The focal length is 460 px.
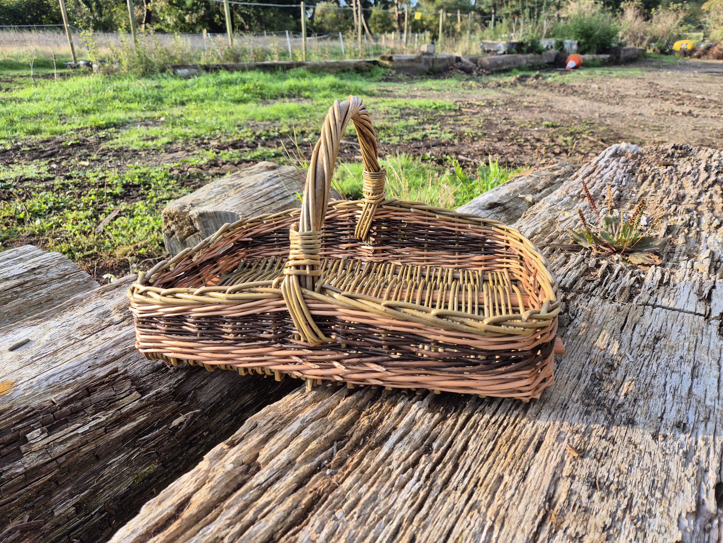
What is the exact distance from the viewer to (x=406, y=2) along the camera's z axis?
23.9m

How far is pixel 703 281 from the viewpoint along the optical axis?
1.62m

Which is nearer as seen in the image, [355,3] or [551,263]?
[551,263]

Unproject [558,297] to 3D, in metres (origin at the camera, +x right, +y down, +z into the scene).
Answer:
(0.47, 0.06, 1.09)

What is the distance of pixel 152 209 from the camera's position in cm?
371

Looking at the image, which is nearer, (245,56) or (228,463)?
(228,463)

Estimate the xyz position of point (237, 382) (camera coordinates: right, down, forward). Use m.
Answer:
(-0.38, 0.33, 1.38)

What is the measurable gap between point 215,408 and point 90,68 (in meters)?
10.6

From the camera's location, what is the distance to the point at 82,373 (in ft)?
4.39

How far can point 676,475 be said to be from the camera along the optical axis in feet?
3.00

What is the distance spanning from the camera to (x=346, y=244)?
183cm

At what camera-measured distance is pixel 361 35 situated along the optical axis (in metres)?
13.3

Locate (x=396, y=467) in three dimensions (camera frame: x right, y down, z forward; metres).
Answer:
(0.07, 0.40, 0.93)

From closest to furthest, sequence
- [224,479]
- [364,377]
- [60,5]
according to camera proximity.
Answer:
[224,479] < [364,377] < [60,5]

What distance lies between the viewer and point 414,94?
932 cm

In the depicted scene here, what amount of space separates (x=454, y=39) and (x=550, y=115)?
10950mm

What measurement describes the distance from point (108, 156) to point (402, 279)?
4462mm

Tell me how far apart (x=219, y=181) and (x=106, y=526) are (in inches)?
83.4

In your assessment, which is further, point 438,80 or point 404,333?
point 438,80

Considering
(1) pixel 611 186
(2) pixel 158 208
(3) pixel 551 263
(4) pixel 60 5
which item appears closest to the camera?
(3) pixel 551 263

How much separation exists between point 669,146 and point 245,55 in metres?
9.72

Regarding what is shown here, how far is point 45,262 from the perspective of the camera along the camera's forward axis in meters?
1.97

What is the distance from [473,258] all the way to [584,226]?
573 mm
